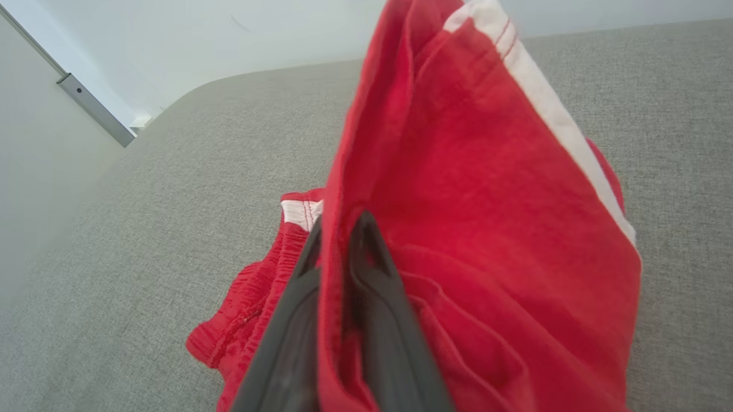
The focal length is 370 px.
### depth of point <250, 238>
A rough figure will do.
about 22 centimeters

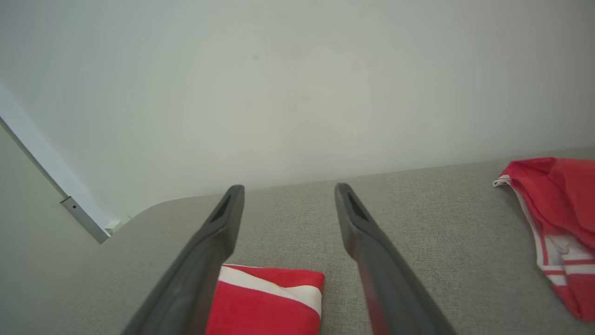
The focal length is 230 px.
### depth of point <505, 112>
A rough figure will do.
about 39 centimeters

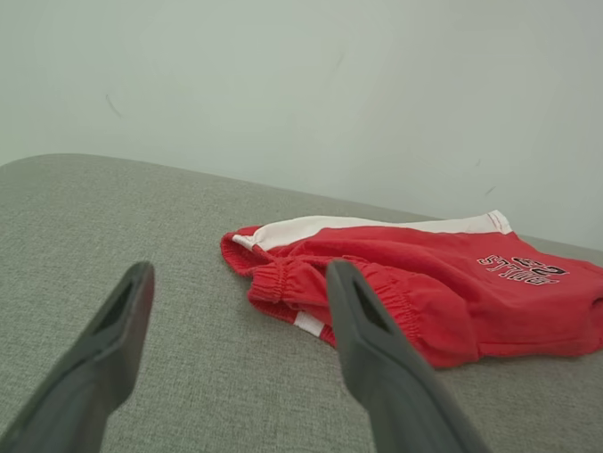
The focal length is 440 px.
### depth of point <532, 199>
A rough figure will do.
about 64 centimeters

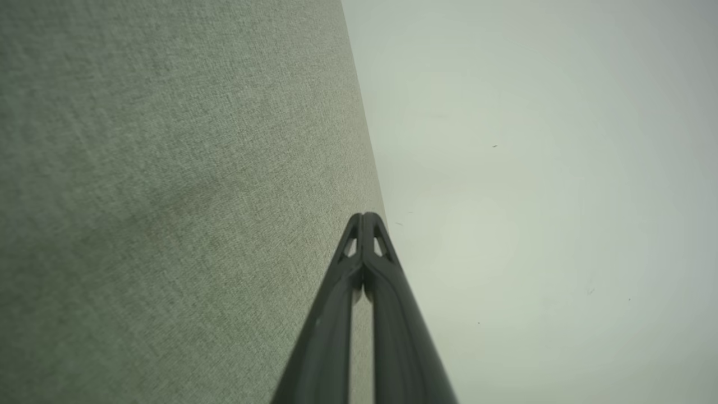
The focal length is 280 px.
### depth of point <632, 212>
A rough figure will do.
about 38 centimeters

